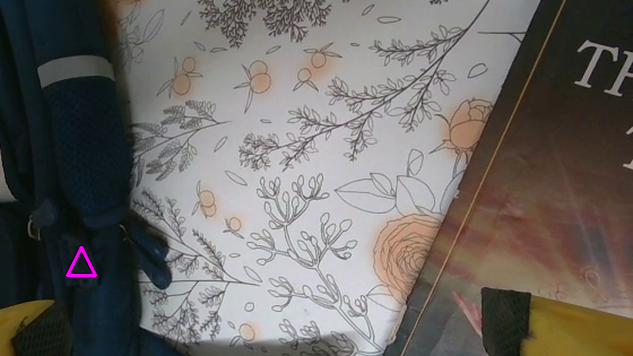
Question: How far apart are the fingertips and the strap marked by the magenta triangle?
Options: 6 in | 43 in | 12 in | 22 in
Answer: 6 in

